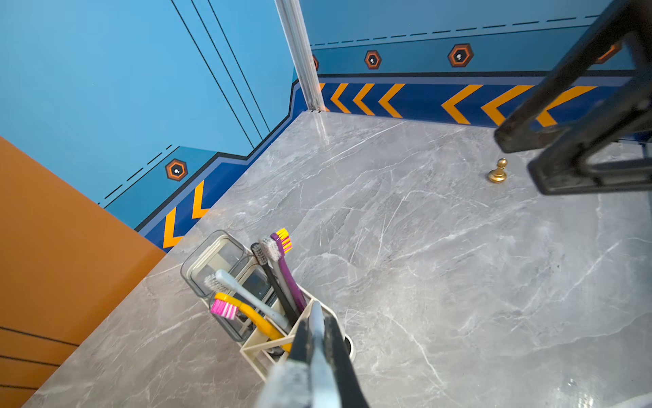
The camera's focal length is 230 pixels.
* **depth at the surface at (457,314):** 29.0 centimetres
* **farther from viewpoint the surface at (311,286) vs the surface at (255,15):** The surface at (255,15)
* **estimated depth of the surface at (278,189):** 53.2 centimetres
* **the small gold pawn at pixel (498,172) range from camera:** 38.3 centimetres
